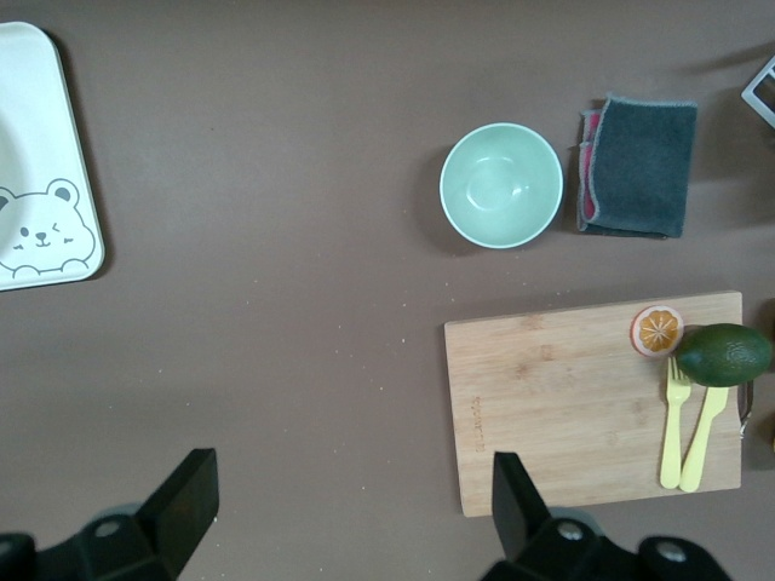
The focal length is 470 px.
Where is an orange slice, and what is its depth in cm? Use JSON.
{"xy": [658, 326], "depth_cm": 50.7}
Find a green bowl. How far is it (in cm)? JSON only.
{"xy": [501, 174], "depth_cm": 48.5}
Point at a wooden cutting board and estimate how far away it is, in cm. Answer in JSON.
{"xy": [552, 387], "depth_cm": 52.4}
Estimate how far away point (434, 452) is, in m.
0.553
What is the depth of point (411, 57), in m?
0.484
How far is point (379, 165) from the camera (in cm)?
50.2
